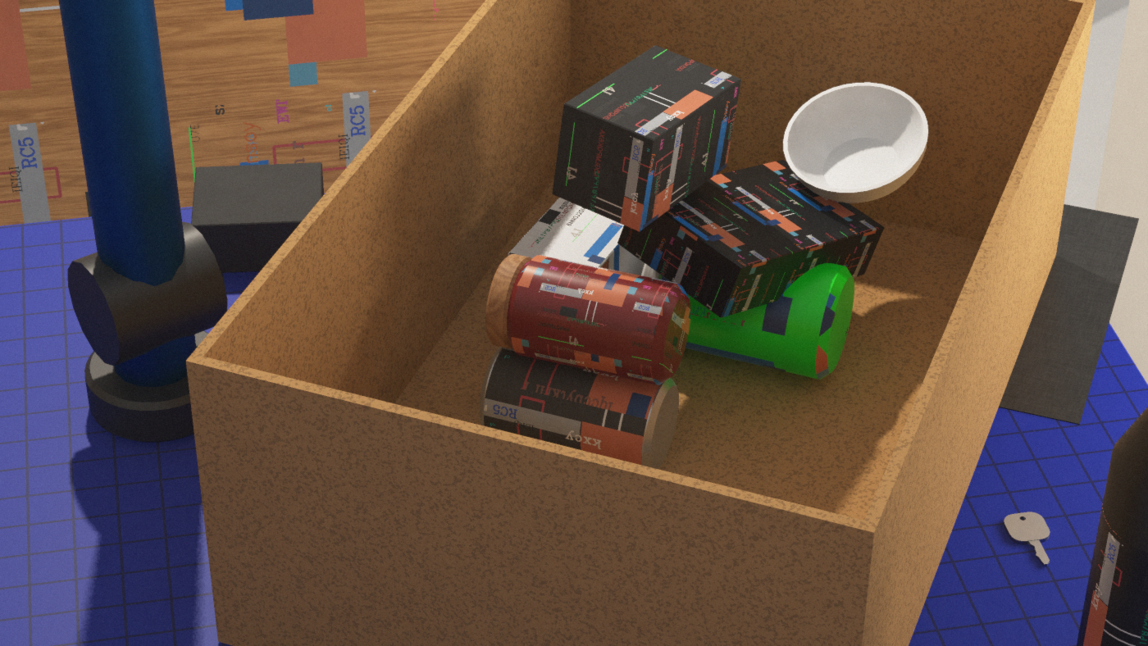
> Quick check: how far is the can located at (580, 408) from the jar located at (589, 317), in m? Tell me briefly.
Looks like 0.07 m.
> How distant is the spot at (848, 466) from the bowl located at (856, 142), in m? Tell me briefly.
They're about 0.27 m apart.
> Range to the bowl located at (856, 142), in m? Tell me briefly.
The camera is 1.75 m from the bowl located at (856, 142).
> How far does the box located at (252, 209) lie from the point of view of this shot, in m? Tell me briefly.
The camera is 1.79 m from the box located at (252, 209).
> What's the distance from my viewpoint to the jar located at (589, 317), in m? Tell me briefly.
1.55 m or so.
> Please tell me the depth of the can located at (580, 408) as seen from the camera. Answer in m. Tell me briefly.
1.58 m from the camera.
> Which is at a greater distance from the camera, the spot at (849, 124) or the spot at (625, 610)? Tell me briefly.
I'd go with the spot at (849, 124).
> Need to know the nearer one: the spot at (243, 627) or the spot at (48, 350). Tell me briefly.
Looks like the spot at (243, 627).
